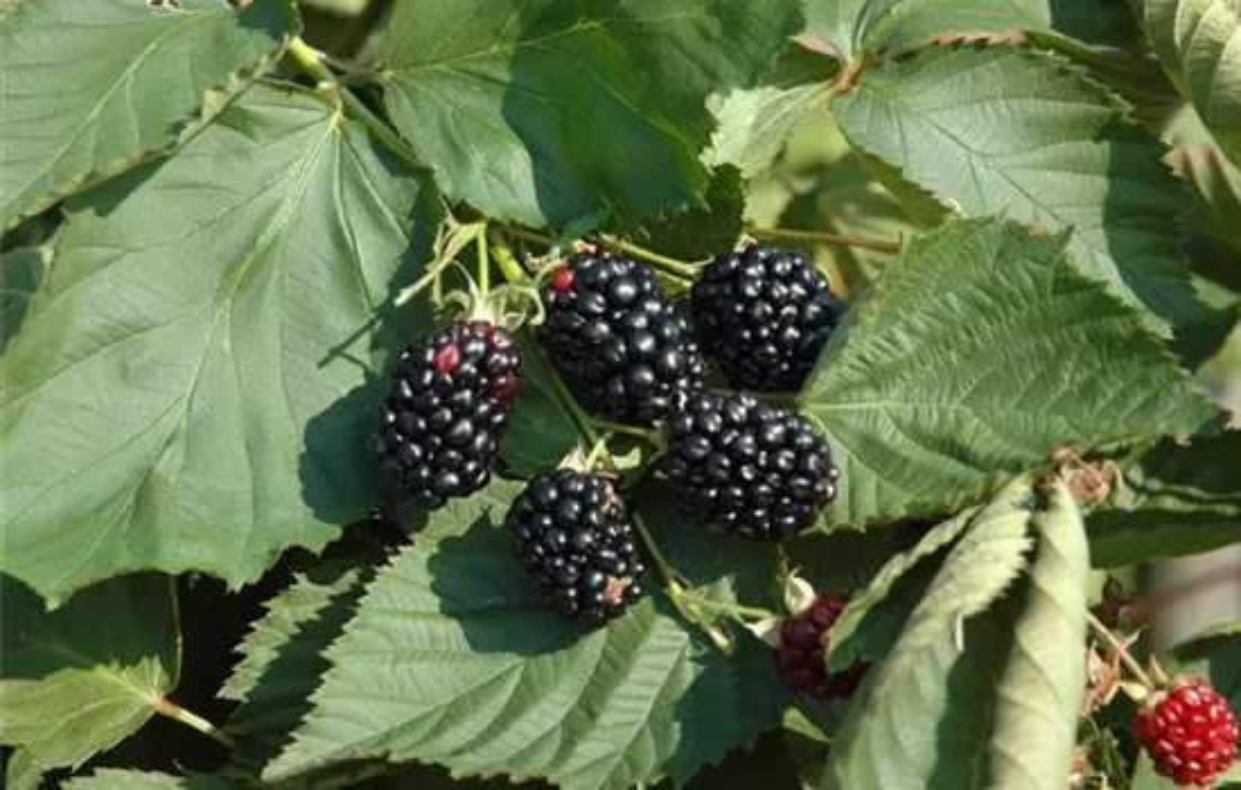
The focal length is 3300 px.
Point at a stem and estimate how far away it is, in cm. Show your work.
Pixel: (824, 238)
Edges: (743, 229), (901, 247)
Size in the image = √((901 - 743)² + (247 - 229)²) = 159 px
Real size ≈ 2.4 cm
Depth = focal length · real size / size in the image = 3300 · 2.4 / 159 = 49.8 cm
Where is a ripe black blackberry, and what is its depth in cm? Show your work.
Pixel: (447, 409)
Edges: (414, 497), (481, 321)
Size in the image = √((481 - 414)² + (497 - 321)²) = 188 px
Real size ≈ 2.5 cm
Depth = focal length · real size / size in the image = 3300 · 2.5 / 188 = 43.9 cm
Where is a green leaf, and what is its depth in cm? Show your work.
Pixel: (984, 373)
Edges: (813, 414), (1151, 337)
Size in the image = √((1151 - 813)² + (414 - 337)²) = 347 px
Real size ≈ 4.8 cm
Depth = focal length · real size / size in the image = 3300 · 4.8 / 347 = 45.6 cm
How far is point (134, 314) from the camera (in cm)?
45.9
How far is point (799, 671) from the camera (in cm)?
44.5
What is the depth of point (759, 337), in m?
0.457
